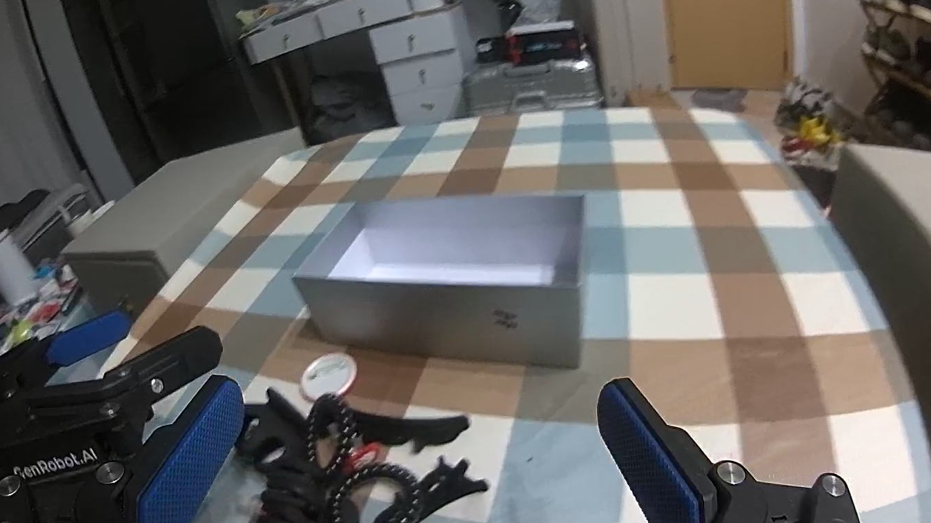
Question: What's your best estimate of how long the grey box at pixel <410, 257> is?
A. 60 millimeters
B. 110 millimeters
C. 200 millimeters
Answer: C. 200 millimeters

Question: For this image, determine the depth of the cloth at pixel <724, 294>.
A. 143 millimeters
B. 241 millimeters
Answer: B. 241 millimeters

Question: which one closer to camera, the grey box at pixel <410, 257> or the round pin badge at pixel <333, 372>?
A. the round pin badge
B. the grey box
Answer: A. the round pin badge

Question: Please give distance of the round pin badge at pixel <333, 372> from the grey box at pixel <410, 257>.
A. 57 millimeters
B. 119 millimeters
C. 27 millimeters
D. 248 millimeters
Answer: B. 119 millimeters

